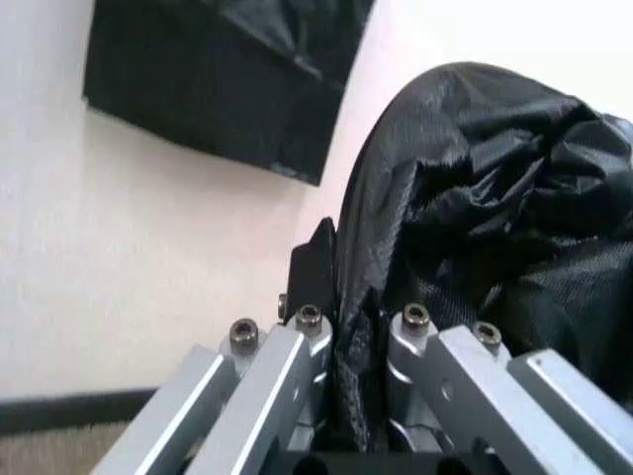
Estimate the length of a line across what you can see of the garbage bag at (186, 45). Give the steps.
True size: about 29.3 cm
Edges: (93, 19), (342, 91)
Size in pixels = sqrt((342 - 93)^2 + (91 - 19)^2) = 259 px
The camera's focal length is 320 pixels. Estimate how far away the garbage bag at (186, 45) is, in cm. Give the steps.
Distance from the camera = focal length * true size / size in pixels = 320 * 29.3 / 259 = 36.2 cm
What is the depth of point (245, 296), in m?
0.569
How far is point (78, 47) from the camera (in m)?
0.325
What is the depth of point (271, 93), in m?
0.400
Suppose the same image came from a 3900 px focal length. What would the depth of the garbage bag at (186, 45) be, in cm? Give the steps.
Distance from the camera = focal length * true size / size in pixels = 3900 * 29.3 / 259 = 441.2 cm
